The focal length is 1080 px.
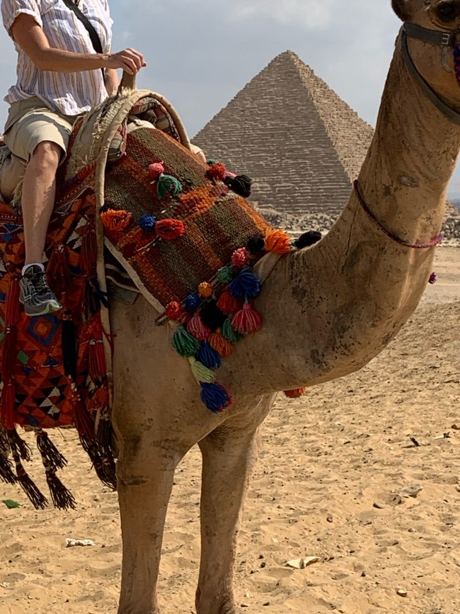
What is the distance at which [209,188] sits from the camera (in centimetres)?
344

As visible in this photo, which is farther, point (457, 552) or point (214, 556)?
point (457, 552)

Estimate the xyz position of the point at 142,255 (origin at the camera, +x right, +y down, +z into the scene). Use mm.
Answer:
(-267, -157, 3297)

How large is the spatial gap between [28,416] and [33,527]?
3426 millimetres

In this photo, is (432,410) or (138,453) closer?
(138,453)

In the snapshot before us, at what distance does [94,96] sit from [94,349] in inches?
42.4

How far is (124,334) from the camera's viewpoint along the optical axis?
3.31 meters

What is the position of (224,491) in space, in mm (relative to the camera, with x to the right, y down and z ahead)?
(-19, 614, 3595)

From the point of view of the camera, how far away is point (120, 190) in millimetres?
3464

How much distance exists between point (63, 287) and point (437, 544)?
3.35 metres

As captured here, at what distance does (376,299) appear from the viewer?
288 centimetres

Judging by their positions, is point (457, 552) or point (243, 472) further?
point (457, 552)

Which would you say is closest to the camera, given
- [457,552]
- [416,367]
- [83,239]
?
[83,239]

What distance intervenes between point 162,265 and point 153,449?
556 millimetres

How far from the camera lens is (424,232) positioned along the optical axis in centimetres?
285

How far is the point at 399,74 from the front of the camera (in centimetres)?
286

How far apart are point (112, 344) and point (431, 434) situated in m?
5.50

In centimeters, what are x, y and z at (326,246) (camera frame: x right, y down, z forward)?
(27, -17, 305)

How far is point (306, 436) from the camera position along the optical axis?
29.2 ft

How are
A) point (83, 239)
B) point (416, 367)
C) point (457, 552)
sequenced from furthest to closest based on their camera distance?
point (416, 367), point (457, 552), point (83, 239)

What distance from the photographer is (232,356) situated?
3.12m

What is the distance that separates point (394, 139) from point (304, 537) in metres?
3.87

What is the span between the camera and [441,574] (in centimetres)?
554
